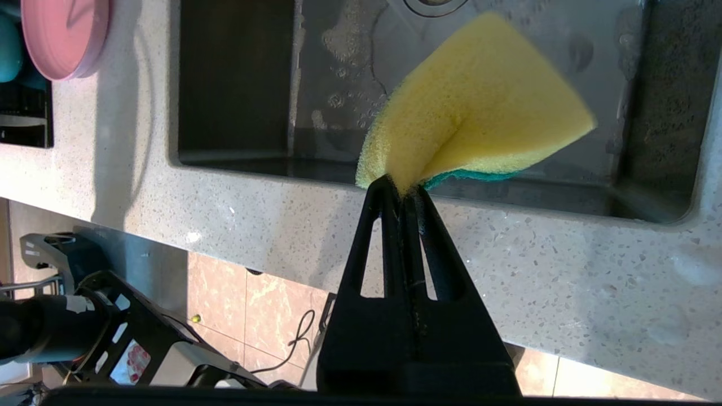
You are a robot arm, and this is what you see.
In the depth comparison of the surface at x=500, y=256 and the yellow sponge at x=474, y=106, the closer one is the yellow sponge at x=474, y=106.
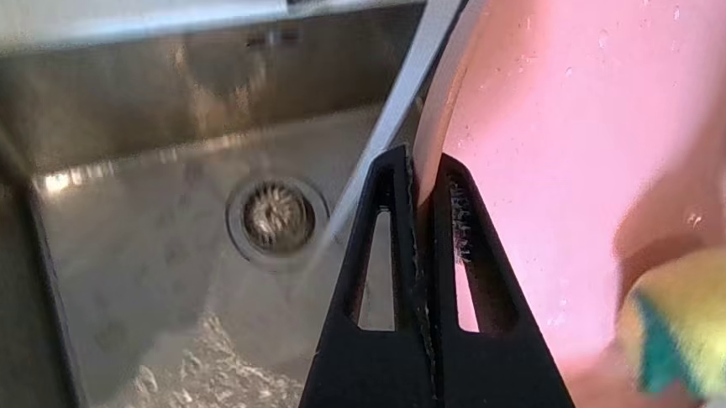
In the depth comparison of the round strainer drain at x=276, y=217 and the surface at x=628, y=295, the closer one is the surface at x=628, y=295.
